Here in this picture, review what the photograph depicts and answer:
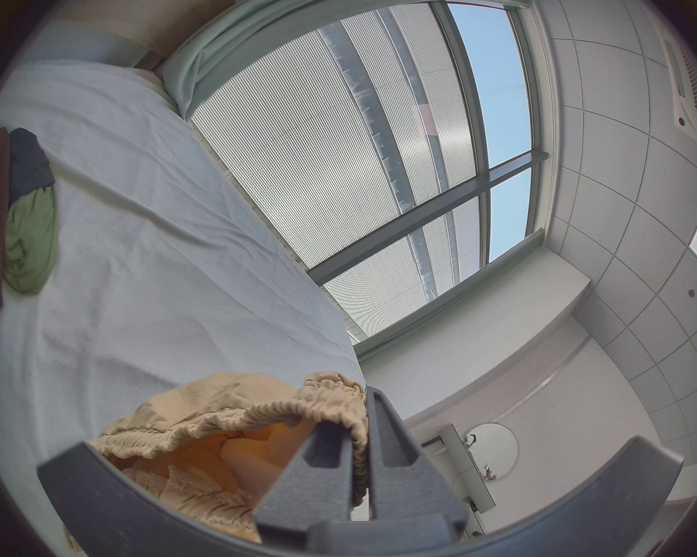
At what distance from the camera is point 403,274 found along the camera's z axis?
1.704 metres

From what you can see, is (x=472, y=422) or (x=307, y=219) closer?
(x=307, y=219)

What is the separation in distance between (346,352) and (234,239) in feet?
2.878

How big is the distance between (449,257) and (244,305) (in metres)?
1.778

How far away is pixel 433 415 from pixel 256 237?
7.603ft

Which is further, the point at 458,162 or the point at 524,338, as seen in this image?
the point at 524,338

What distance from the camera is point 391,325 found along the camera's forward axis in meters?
1.973

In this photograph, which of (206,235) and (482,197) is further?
(482,197)

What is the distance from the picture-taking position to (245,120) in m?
0.792

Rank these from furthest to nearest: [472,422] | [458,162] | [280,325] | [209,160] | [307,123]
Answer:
[472,422] → [458,162] → [307,123] → [209,160] → [280,325]

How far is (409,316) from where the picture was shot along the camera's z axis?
193.4cm

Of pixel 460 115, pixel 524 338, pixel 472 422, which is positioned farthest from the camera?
pixel 472 422

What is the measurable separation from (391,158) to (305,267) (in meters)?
0.965

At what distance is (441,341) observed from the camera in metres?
1.833

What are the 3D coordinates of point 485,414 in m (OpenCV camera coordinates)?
(1.512, 1.504, 1.656)

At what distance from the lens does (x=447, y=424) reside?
5.792ft

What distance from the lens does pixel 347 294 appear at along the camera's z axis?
1648 millimetres

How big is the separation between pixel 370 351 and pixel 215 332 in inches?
70.71

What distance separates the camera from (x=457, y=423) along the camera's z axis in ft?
5.675

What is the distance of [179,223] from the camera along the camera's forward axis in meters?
0.418

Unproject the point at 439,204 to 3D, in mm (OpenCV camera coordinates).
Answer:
(685, -566, 1401)

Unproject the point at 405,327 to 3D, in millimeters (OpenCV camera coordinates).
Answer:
(570, 486, 1939)

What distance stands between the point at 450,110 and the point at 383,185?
744mm
